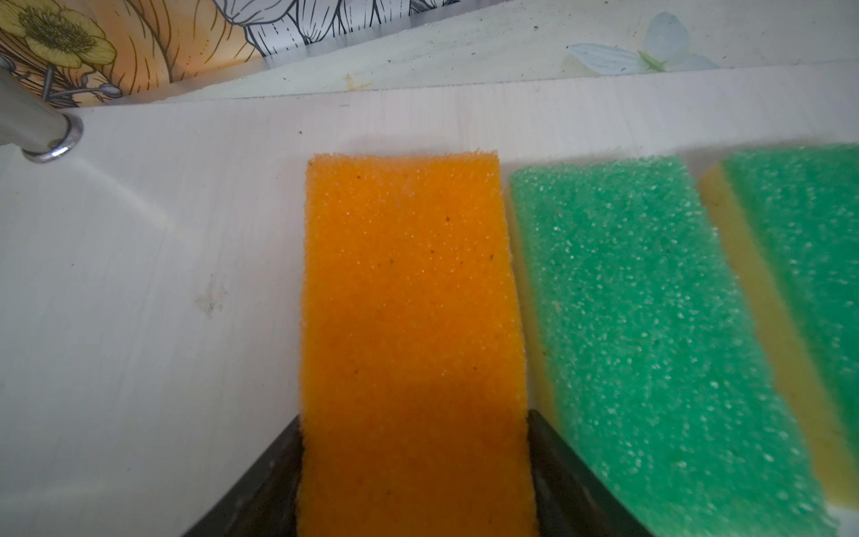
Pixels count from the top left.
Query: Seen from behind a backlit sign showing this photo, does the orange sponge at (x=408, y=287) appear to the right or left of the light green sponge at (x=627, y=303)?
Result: right
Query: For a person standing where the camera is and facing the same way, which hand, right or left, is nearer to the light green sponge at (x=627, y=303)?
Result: right
